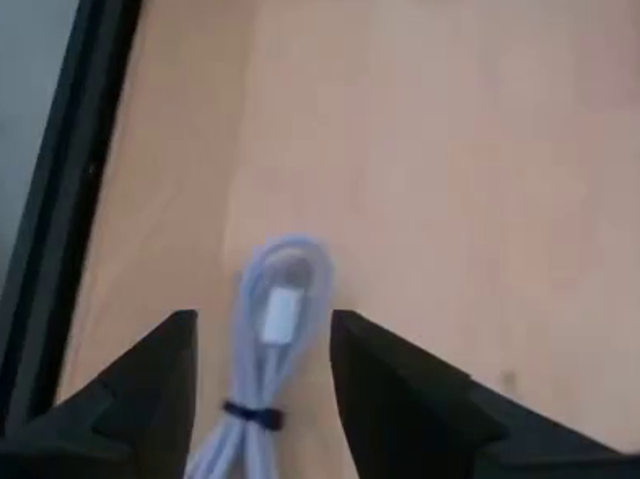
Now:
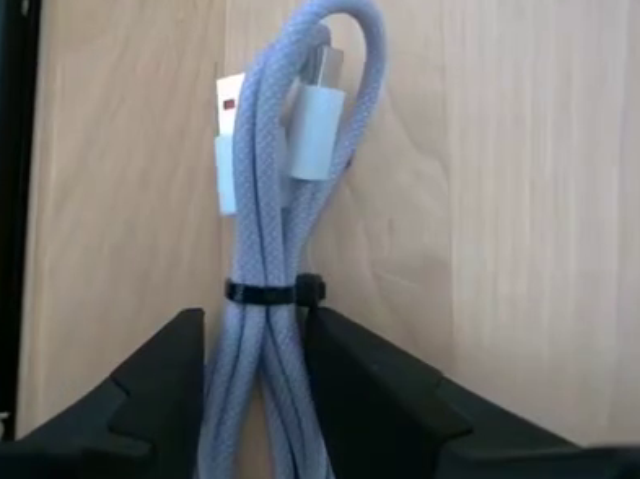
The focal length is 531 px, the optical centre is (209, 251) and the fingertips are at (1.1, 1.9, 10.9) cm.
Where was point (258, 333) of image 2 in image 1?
[236, 439]
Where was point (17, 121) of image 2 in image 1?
[75, 254]
